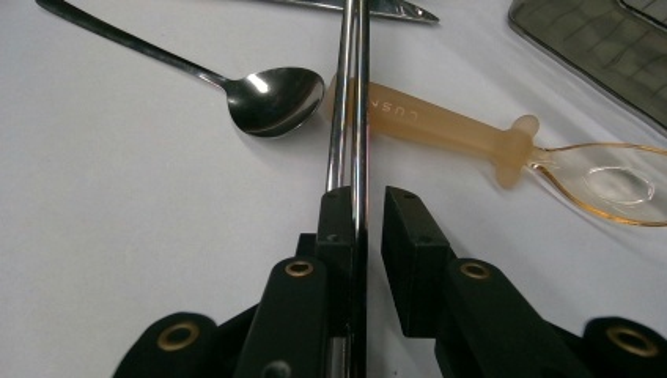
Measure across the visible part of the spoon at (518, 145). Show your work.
Physical size ≈ 2.8 cm
Edges: (508, 188), (527, 115)
Size in the image = √((527 − 508)² + (188 − 115)²) = 75 px
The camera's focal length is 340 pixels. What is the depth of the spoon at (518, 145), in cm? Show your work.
Distance = focal length × physical size / size in the image = 340 × 2.8 / 75 = 12.7 cm
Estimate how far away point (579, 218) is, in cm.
12.1
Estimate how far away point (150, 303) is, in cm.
12.0
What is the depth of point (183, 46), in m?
0.169
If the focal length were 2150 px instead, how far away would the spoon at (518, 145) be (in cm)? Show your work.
Distance = focal length × physical size / size in the image = 2150 × 2.8 / 75 = 80.3 cm
